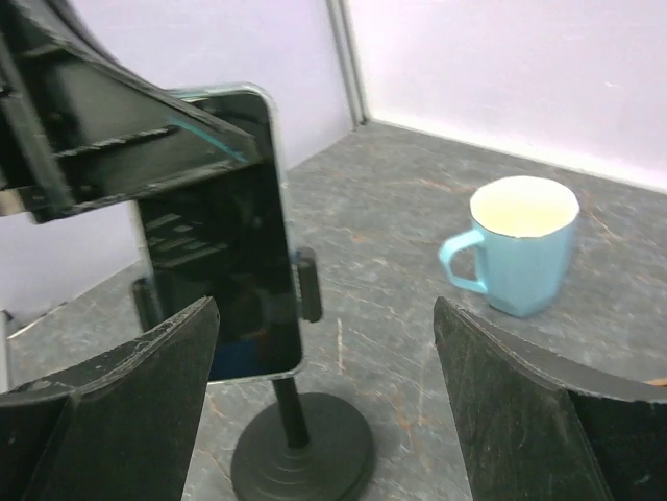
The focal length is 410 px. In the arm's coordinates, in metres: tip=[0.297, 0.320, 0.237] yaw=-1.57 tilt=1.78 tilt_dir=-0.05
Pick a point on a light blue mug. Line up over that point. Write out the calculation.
Light blue mug: at (519, 235)
Spot straight below the gripper: below the picture
Error right in the picture ≈ 0.128 m
Error up in the picture ≈ 0.148 m
Picture right, in the arm's axes = (cos(yaw), sin(yaw)) = (cos(-1.57), sin(-1.57)) = (0.001, -1.000)
Picture up, in the arm's axes = (-sin(yaw), cos(yaw)) = (1.000, 0.001)
Move = error right * picture right + error up * picture up = 0.128 * (0.001, -1.000) + 0.148 * (1.000, 0.001) = (0.148, -0.128) m
New position = tip + move = (0.297, 0.320) + (0.148, -0.128) = (0.445, 0.192) m
Length of the move = sqrt(0.148^2 + (-0.128)^2) = 0.196 m
Lined up already (within 0.02 m)? 0.196 >= 0.02, so no
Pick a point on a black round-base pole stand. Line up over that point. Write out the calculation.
Black round-base pole stand: at (306, 449)
Spot straight below the gripper: below the picture
Error right in the picture ≈ -0.064 m
Error up in the picture ≈ 0.056 m
Picture right, in the arm's axes = (cos(yaw), sin(yaw)) = (cos(-1.57), sin(-1.57)) = (0.001, -1.000)
Picture up, in the arm's axes = (-sin(yaw), cos(yaw)) = (1.000, 0.001)
Move = error right * picture right + error up * picture up = -0.064 * (0.001, -1.000) + 0.056 * (1.000, 0.001) = (0.056, 0.064) m
New position = tip + move = (0.297, 0.320) + (0.056, 0.064) = (0.353, 0.384) m
Length of the move = sqrt(0.056^2 + 0.064^2) = 0.085 m
Lined up already (within 0.02 m)? 0.085 >= 0.02, so no
